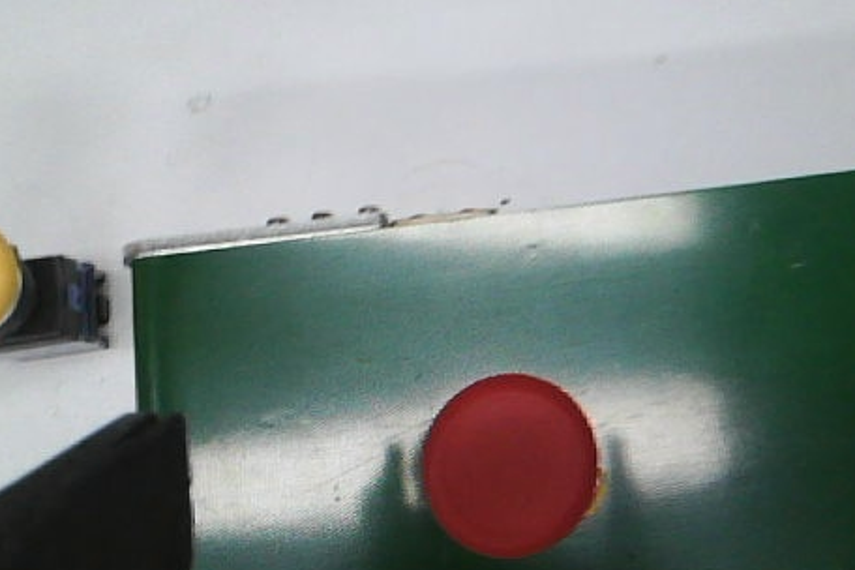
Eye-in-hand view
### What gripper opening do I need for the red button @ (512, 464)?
3.5 cm

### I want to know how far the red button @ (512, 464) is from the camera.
18.2 cm

